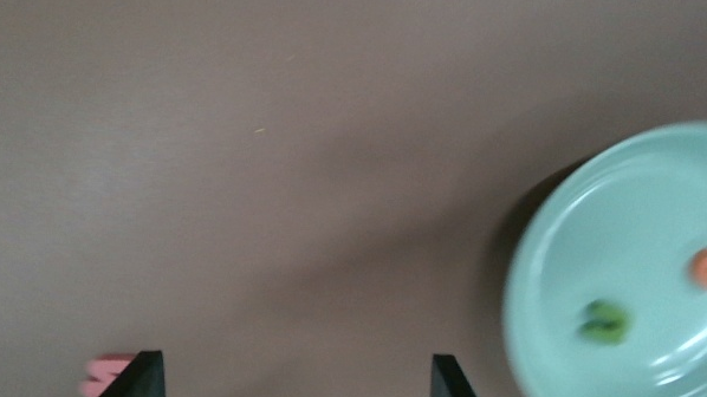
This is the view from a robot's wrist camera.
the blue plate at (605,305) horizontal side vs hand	Right.
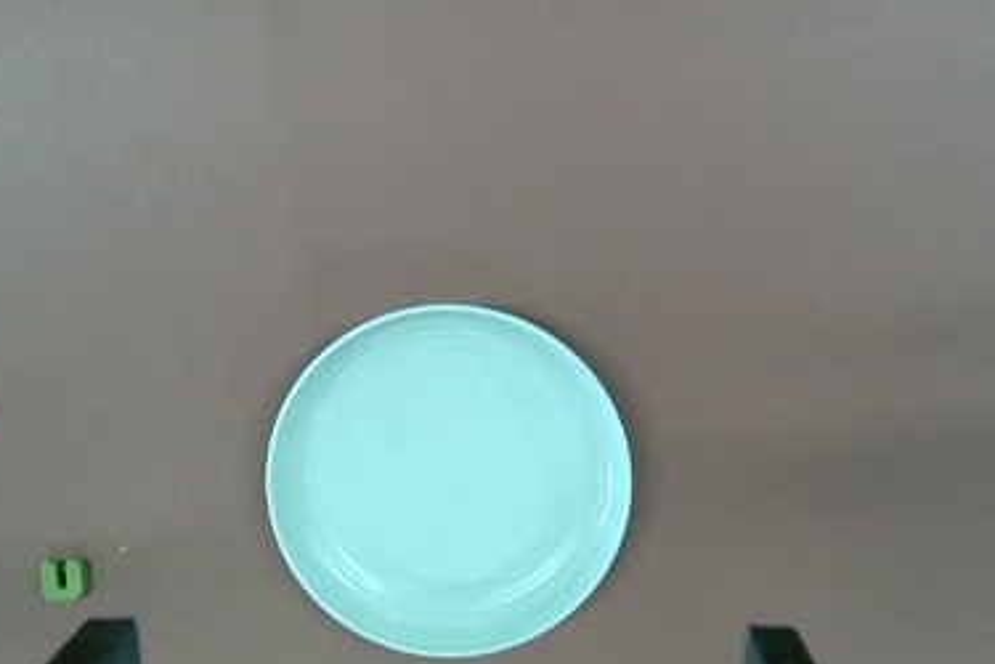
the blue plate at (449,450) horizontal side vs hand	Left.
